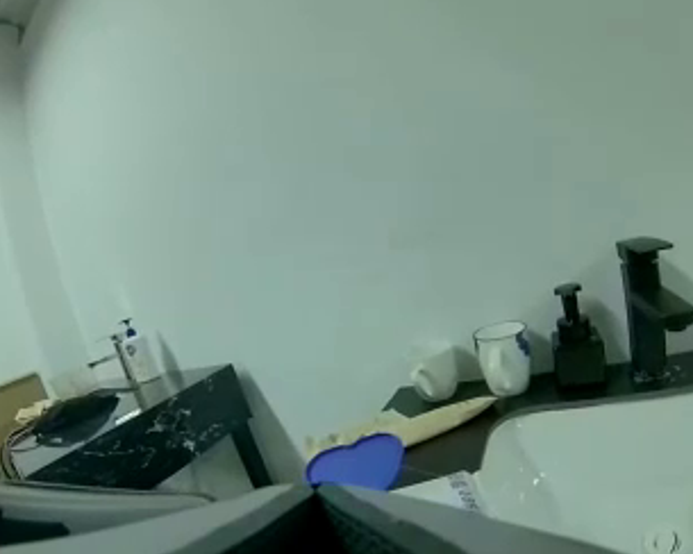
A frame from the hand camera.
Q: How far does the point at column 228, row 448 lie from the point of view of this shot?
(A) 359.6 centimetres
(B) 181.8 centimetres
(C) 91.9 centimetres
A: C
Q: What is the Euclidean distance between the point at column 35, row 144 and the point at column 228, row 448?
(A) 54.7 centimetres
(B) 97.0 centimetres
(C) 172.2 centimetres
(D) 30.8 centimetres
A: C
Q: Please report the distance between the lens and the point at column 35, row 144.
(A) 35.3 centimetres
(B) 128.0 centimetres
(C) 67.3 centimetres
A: B
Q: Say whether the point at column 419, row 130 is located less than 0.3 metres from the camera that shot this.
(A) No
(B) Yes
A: A
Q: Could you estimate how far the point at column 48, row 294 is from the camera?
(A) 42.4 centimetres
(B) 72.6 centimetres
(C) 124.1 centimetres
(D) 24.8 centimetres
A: C
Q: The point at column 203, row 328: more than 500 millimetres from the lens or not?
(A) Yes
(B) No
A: A
